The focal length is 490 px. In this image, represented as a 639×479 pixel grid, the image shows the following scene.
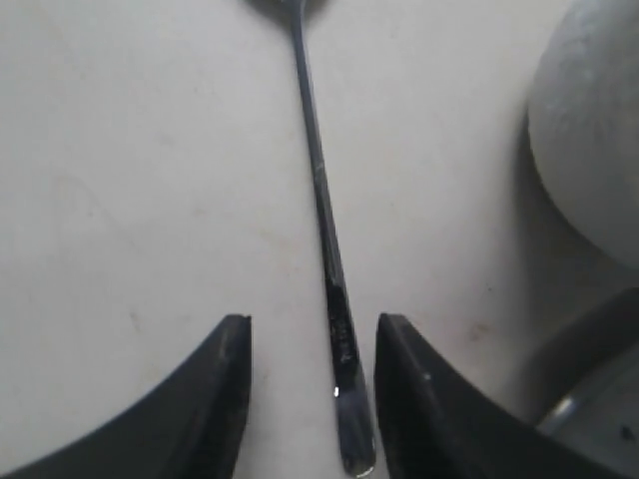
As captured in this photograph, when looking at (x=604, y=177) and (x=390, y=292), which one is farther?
(x=390, y=292)

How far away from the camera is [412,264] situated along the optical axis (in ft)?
0.49

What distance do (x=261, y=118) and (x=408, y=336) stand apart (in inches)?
3.04

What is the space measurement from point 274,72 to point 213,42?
0.02m

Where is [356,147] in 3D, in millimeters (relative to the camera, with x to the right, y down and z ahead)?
(12, -22, 147)

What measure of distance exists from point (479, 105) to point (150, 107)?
0.321 feet

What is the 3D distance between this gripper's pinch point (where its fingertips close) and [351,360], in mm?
28

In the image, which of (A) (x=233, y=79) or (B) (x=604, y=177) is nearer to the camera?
(B) (x=604, y=177)

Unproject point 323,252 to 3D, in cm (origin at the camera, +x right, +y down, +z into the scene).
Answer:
(0.2, 1.0, 14.5)

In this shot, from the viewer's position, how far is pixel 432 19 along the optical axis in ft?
0.49

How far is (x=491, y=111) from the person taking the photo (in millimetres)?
151

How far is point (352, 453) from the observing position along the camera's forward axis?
143 mm

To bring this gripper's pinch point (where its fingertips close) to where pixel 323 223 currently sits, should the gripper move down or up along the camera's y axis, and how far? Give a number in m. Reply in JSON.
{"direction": "up", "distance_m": 0.031}

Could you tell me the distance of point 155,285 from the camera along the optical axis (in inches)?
5.55

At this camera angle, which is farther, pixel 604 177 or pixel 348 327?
pixel 348 327

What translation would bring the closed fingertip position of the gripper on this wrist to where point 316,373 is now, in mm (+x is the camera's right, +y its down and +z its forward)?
(0, 13, 25)

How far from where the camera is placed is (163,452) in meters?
0.06

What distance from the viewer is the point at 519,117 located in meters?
0.15

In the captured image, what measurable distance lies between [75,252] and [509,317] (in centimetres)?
12.9

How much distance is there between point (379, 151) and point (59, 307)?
102mm

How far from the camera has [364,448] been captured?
14.3cm

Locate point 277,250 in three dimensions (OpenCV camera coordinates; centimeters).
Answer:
(-1.2, 0.9, 14.4)

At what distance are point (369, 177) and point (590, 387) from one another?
0.283ft

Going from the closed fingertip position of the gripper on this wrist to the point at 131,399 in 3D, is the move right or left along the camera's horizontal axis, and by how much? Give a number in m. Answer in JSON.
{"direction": "left", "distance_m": 0.052}

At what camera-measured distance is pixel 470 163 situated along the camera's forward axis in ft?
0.49
